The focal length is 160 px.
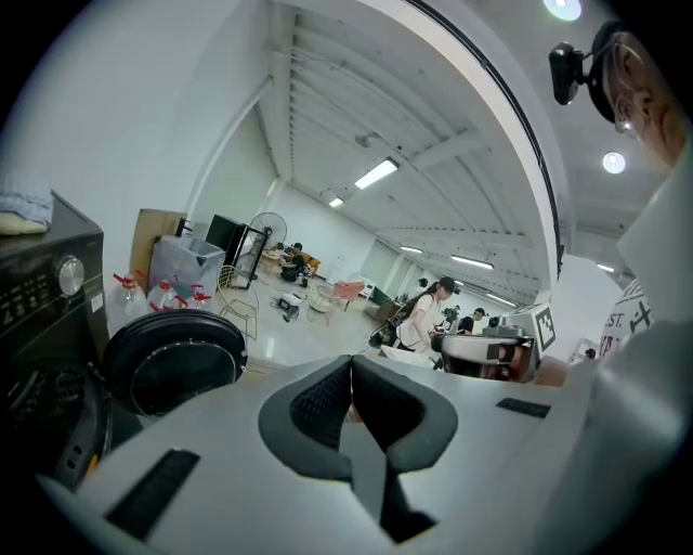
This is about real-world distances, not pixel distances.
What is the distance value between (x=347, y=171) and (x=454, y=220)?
232.4 cm

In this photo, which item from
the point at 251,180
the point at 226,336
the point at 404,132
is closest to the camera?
the point at 226,336

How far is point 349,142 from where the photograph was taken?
2092mm

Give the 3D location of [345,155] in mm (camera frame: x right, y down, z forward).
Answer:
(-37, -2105, 2480)

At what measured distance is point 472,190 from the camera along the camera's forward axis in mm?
1740

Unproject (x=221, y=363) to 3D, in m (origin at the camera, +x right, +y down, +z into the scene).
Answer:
(-0.397, 0.276, 0.400)

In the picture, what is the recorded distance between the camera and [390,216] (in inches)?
163.17

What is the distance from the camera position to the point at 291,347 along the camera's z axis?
1.830 meters

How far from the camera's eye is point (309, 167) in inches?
140.06

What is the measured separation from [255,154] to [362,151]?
1.849 metres

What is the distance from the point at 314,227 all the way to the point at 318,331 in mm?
3749

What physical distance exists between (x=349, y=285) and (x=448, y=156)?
3.343m

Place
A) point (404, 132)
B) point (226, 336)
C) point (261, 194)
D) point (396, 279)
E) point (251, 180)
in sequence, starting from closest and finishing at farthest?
point (226, 336) < point (404, 132) < point (251, 180) < point (261, 194) < point (396, 279)

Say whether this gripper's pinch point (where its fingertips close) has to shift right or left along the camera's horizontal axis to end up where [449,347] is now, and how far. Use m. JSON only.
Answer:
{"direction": "right", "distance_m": 0.116}

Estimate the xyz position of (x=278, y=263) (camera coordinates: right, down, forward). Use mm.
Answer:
(-1904, -327, 4285)

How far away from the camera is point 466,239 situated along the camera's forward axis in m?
2.809

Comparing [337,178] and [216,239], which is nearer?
[216,239]

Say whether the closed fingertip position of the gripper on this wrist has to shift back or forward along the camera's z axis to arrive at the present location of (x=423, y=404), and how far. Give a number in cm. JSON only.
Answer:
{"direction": "back", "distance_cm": 5.7}

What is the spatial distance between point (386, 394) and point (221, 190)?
2.810m

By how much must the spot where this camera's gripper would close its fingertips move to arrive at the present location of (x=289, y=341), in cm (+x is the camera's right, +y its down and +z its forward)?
(-74.2, 78.0, 179.8)

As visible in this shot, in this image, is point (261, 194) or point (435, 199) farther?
point (261, 194)

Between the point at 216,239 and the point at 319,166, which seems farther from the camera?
the point at 319,166

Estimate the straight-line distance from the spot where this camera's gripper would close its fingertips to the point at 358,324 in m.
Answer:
3.610

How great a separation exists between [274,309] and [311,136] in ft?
9.836

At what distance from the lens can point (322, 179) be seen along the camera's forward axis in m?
3.967

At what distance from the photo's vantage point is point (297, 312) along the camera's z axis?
2.695 m

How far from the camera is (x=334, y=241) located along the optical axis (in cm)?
541.0
